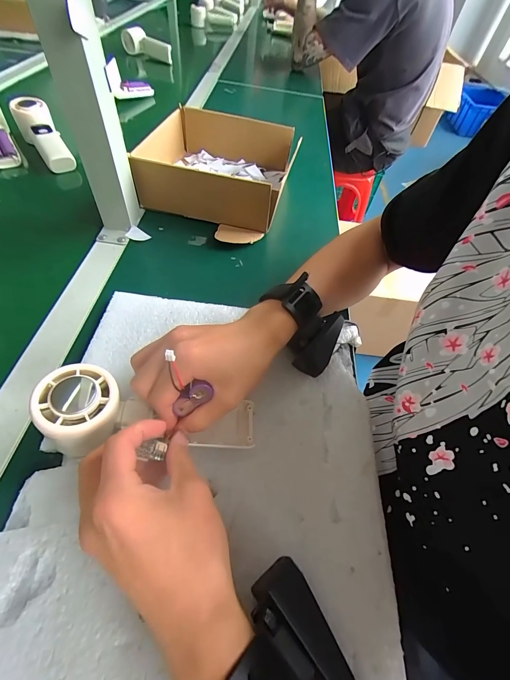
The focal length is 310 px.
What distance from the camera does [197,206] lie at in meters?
0.433

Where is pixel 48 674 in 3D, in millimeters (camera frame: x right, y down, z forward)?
(-120, 195, 178)

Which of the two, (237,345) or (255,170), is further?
(255,170)

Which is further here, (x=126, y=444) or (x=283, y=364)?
(x=283, y=364)

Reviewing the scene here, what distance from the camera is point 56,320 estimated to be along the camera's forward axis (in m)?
0.330

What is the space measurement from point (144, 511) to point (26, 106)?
2.241 ft

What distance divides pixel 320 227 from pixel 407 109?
93.5 centimetres

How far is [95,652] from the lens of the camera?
18.5cm

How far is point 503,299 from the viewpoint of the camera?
0.674 feet

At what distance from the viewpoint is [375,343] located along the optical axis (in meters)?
1.063

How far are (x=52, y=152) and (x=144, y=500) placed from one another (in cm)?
56.9

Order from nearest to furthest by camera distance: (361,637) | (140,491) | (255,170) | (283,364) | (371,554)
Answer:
(140,491)
(361,637)
(371,554)
(283,364)
(255,170)

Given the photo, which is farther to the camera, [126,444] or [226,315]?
[226,315]

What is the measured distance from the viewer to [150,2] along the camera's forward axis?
146.8 cm

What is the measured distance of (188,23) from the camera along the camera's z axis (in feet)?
4.183

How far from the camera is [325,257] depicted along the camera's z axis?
1.098ft

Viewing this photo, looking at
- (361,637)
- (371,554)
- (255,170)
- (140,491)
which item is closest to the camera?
(140,491)

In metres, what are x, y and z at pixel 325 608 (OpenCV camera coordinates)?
(0.047, 0.180, 0.205)

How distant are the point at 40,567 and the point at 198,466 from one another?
119 mm

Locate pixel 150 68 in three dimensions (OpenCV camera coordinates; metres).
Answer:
(-0.321, -0.837, 0.942)

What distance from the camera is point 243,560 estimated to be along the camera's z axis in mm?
220

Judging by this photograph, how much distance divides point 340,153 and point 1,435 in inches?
49.13

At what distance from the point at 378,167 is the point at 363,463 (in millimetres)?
1247
